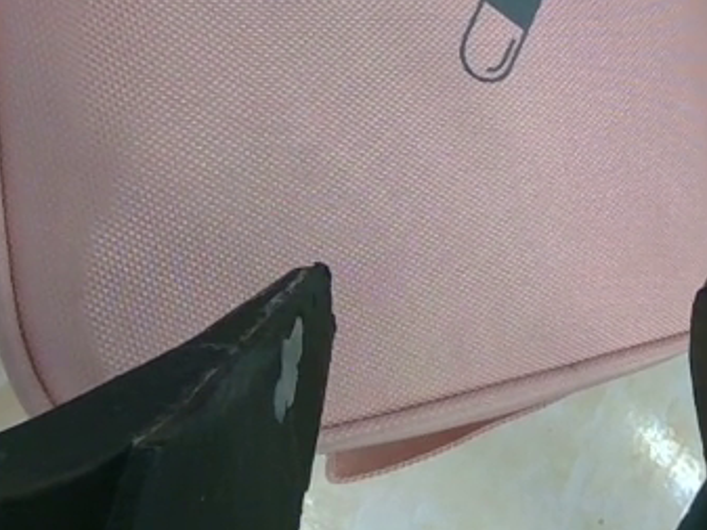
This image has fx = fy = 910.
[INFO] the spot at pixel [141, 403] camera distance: 96mm
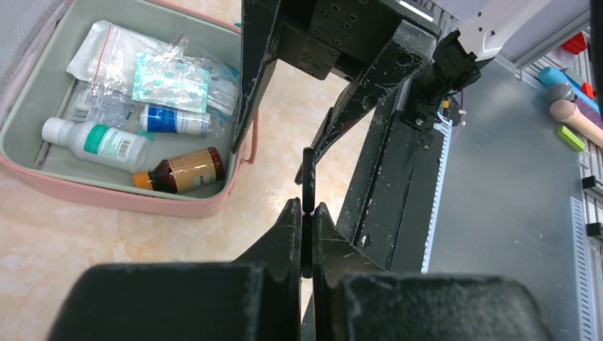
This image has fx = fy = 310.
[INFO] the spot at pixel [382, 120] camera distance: 580mm
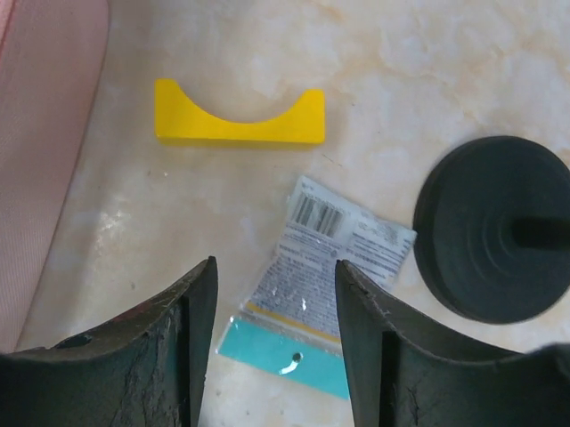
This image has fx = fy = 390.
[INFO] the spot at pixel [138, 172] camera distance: 184mm
